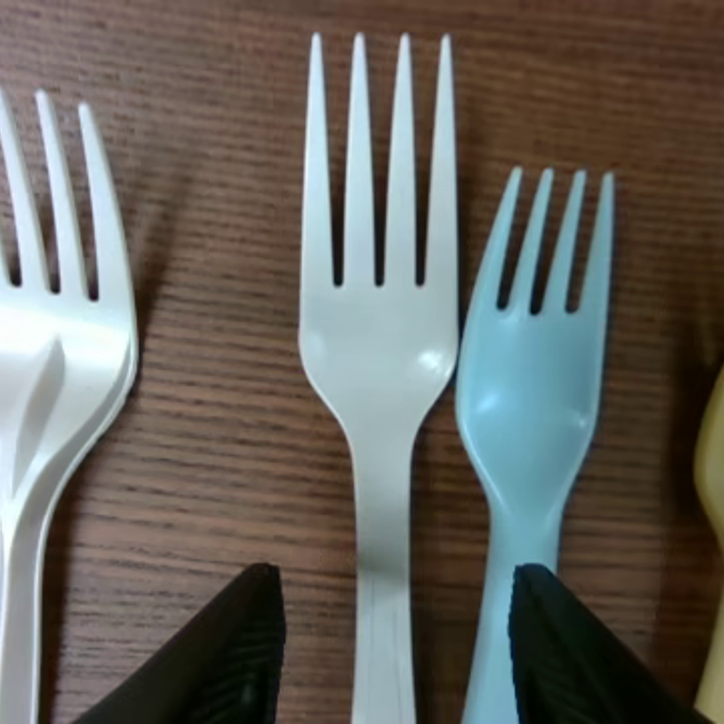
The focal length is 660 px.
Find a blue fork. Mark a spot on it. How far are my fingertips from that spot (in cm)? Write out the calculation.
Where the fingertips would meet: at (397, 595), depth: about 9.5 cm
Blue fork: at (529, 379), depth: about 11.3 cm
Ahead = object depth - fingertip depth = 11.3 - 9.5 = 1.8 cm
Right of the fingertips: about 2.3 cm
Down from the fingertips: about -3.1 cm
Straight-line distance = sqrt(ahead^2 + right^2 + down^2) = sqrt(1.8^2 + 2.3^2 + (-3.1)^2) = 4.3 cm
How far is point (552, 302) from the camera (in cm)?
11.4
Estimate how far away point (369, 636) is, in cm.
12.3
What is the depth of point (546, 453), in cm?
11.4
